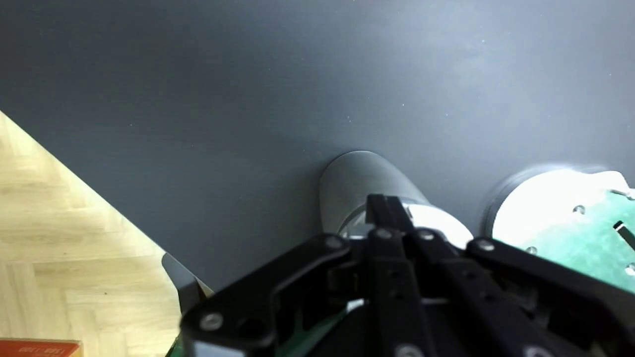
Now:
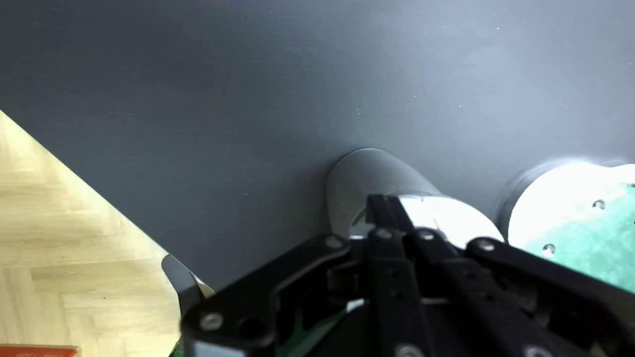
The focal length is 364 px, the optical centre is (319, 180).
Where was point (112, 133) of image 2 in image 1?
[114, 138]
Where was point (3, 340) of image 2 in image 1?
[7, 335]
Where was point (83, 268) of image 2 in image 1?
[84, 265]
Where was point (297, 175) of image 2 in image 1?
[291, 180]
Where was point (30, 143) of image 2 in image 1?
[32, 141]
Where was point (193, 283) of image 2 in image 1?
[193, 281]
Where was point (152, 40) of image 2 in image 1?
[152, 50]
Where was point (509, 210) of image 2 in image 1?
[493, 213]
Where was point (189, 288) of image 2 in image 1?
[189, 285]
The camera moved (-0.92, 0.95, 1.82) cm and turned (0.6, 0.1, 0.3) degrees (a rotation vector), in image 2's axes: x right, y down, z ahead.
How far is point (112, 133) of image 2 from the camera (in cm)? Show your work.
Same point in image 1: (114, 138)
Lens distortion: small
Without the rotation = (114, 138) rotated by (-0.6, -0.1, -0.3) degrees = (113, 143)
Disparity in y = 143 - 133 = 10 px
Pixels from centre = 143 - 180 = -37 px
Depth = (focal length × move down - pixels from centre × move ahead) / disparity = (364 × 0.95 - (-37) × 1.82) / 10 = (345.8 - (-67.34)) / 10 = 413.14 / 10 = 41.3 cm
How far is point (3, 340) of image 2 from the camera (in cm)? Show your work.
Same point in image 1: (7, 335)
Lens distortion: small
Without the rotation = (7, 335) rotated by (-0.6, -0.1, -0.3) degrees = (5, 341)
Disparity in x = 5 - 3 = 2 px, too small to triangulate
Depth by eye ≈ 126.6 cm
